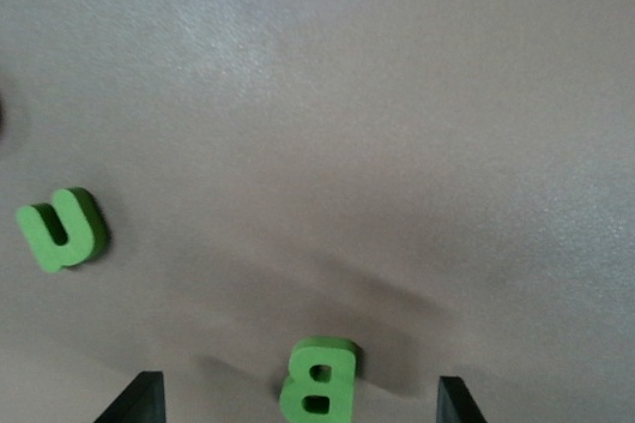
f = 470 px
1. Distance from the end of the fingers to the chunky green letter at (318,391), please. In cm, please. Round it. Number only.
1
